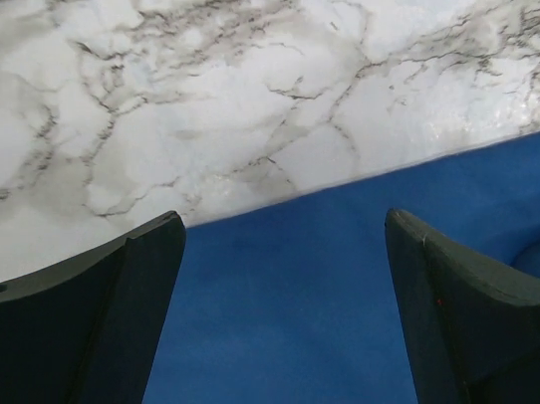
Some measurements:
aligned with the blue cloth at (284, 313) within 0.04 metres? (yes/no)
No
